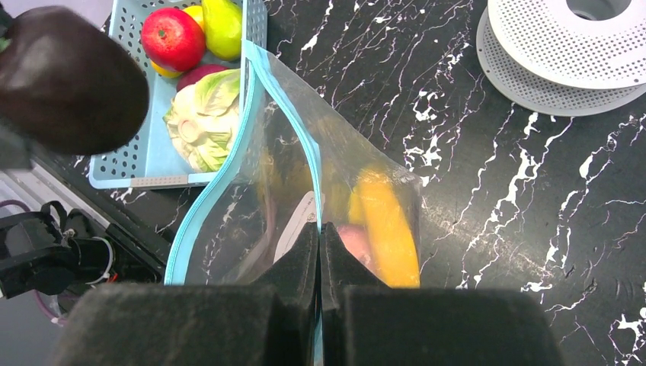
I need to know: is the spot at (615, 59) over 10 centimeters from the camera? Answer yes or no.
Yes.
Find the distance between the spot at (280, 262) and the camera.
Depth: 9.6 centimeters.
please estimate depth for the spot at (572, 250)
I'd estimate 34.0 centimeters.
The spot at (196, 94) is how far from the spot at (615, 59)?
Approximately 43.3 centimeters.
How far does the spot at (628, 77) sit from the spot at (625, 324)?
Close to 23.5 centimeters.
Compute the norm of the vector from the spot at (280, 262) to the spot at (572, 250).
Estimated: 36.8 centimeters.
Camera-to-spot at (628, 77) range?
Its depth is about 30.0 centimeters.
